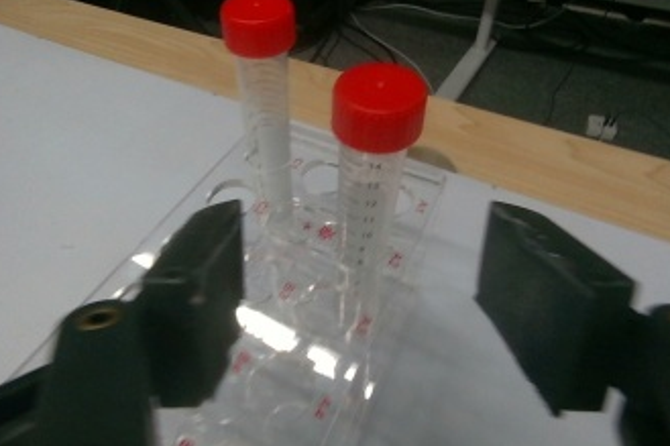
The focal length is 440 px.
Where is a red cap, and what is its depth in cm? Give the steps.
Position in the image: (381, 92)
Opposite edges: (332, 107), (424, 107)
Span in the image = 424 - 332 = 92 px
Physical span: about 2.0 cm
Distance from the camera = focal length * physical span / span in the image = 440 * 2.0 / 92 = 9.6 cm
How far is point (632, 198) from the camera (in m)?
0.268
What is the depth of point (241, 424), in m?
0.162
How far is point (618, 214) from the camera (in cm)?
26.0
